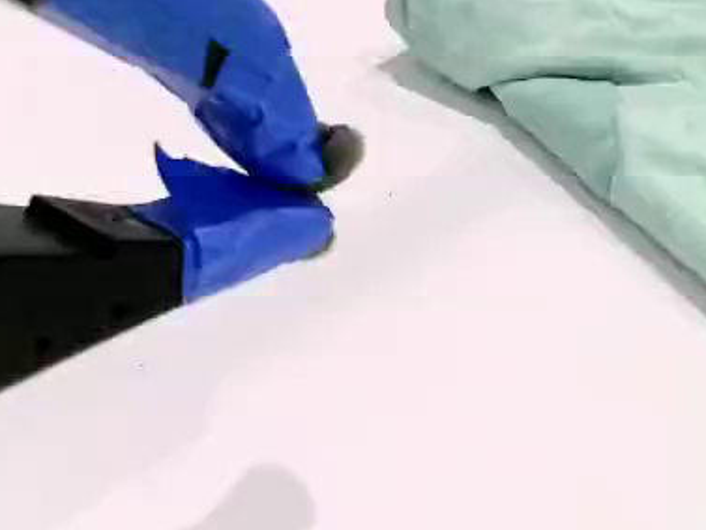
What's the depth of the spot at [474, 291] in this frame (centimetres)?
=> The spot at [474, 291] sits about 18.9 cm away.
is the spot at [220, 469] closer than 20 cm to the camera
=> Yes.
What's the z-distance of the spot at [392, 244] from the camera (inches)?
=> 8.2 in, roughly.
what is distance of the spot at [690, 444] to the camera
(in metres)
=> Its depth is about 0.145 m.
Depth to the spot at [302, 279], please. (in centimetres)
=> I'd estimate 20.4 cm.
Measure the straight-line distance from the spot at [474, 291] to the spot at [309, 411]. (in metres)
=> I get 0.050 m.
